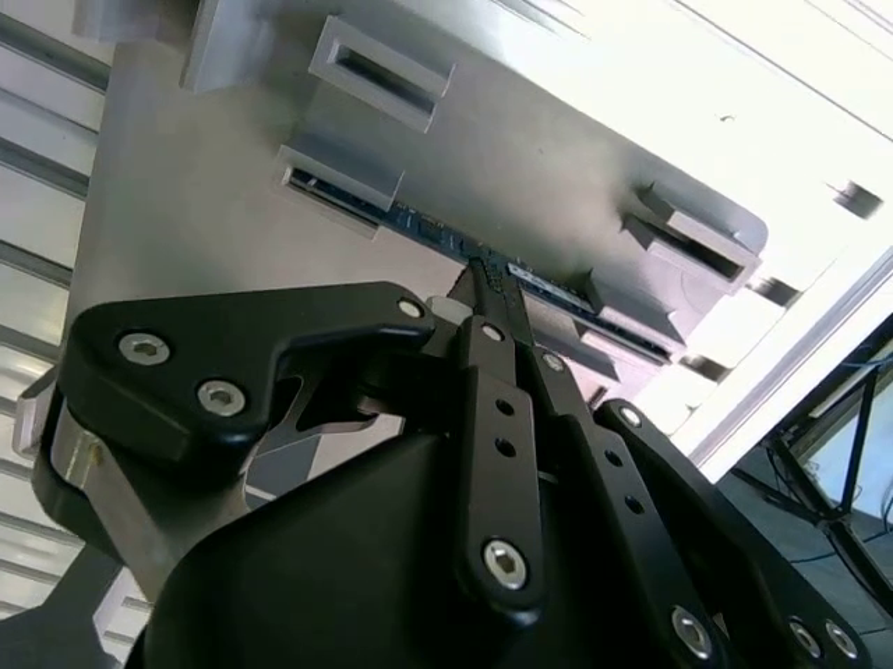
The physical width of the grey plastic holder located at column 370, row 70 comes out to 1.5cm.
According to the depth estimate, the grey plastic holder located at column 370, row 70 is 15.0cm from the camera.
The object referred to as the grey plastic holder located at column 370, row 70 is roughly 3.5cm long.
